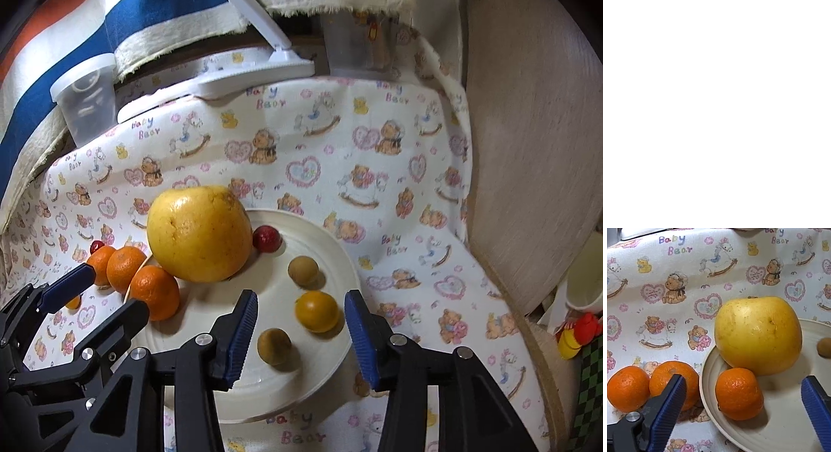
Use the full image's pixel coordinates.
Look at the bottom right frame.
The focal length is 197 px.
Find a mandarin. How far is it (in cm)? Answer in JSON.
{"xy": [739, 394], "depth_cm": 14.6}
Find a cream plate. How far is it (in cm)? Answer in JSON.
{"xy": [784, 441], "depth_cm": 14.3}
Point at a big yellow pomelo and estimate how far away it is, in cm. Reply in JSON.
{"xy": [758, 335], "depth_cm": 16.1}
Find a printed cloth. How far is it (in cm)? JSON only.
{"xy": [641, 304], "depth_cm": 20.9}
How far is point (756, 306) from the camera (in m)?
0.169
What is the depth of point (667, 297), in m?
0.220
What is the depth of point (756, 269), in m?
0.250
